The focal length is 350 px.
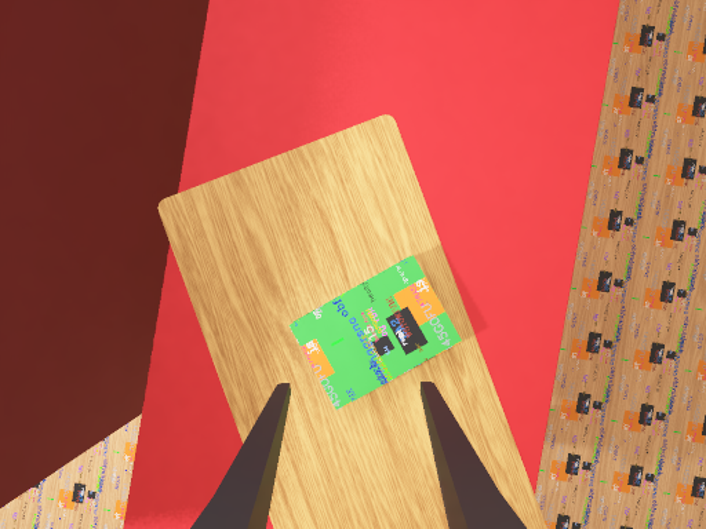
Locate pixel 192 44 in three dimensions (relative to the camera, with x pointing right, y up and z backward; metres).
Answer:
(-0.377, 0.516, -0.833)

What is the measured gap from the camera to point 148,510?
18.23 inches

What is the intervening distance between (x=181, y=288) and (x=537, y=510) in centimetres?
53.2

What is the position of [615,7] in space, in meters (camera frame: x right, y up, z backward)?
(0.327, 0.320, -0.441)

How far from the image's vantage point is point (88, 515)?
118.7cm

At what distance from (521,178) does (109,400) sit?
34.69 inches

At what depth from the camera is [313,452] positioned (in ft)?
1.491

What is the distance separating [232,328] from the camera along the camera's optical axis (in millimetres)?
458

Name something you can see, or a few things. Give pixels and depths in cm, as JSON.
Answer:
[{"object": "book", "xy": [375, 332], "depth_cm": 42.4}]

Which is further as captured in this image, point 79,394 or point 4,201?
point 79,394

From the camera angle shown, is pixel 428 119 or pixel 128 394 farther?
pixel 128 394

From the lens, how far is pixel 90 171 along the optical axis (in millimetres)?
601

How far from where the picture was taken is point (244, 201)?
0.457 meters

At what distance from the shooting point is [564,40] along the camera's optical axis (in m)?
0.444

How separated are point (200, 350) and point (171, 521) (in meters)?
0.226

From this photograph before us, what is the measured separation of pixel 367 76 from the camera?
452 millimetres

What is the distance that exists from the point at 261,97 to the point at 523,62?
33.4 centimetres

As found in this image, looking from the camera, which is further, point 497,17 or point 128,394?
point 128,394
